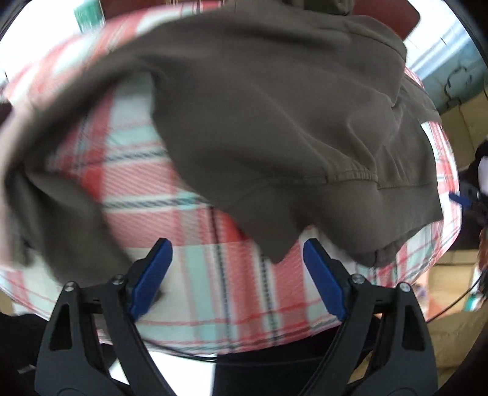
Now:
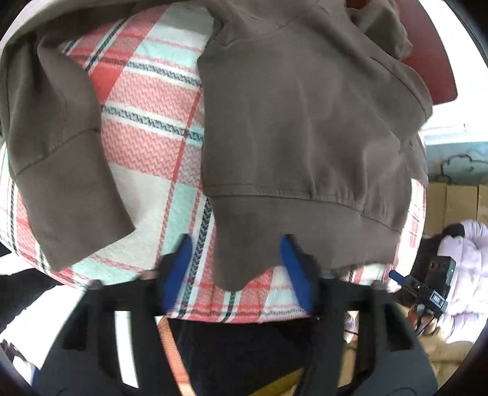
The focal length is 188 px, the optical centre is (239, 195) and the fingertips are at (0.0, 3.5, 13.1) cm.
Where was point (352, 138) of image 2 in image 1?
[334, 117]
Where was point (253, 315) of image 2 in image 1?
[303, 332]
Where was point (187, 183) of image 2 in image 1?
[192, 243]
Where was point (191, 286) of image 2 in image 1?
[230, 326]
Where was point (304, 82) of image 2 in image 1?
[263, 88]
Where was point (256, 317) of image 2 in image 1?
[306, 332]
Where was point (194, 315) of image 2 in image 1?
[242, 349]
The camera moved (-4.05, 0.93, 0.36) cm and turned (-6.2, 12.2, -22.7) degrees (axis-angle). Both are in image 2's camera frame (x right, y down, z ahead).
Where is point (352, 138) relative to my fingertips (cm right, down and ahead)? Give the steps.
Same point in image 1: (334, 117)
Lens distortion: too large to triangulate
Depth ≈ 17.8 cm
Right of the camera ≈ 12.9 cm
Down from the camera ≈ -6.4 cm
Offset = (right, down, depth) − fingertips = (12.9, -6.4, 17.8) − (0.0, 3.5, 13.1) = (12.9, -9.9, 4.7) cm
Between the fingers? no
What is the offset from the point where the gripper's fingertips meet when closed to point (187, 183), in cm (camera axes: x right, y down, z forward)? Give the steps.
Same point in image 1: (192, 243)
Lens distortion: small
With the camera's turn undone = (192, 243) rotated by (6.2, -12.2, 22.7) degrees = (136, 194)
Disparity in x = 136 − 187 = -51 px
Pixels from centre = 136 − 239 = -103 px
Depth = (focal length × move right − pixels from centre × move ahead) / disparity = (188 × (-4.05) − (-103) × 0.36) / (-51) = (-761.4 − (-37.08)) / (-51) = -724.32 / (-51) = 14.2 cm
Right of the camera = (x − centre x) × depth / focal length = (187 − 239) × 14.2 / 188 = -3.9 cm
Down from the camera = (y − centre y) × depth / focal length = (183 − 195) × 14.2 / 188 = -0.9 cm
Offset = (right, down, depth) − fingertips = (-3.9, -0.9, 14.2) − (0.0, 3.5, 13.1) = (-3.9, -4.4, 1.1) cm
Between the fingers? no
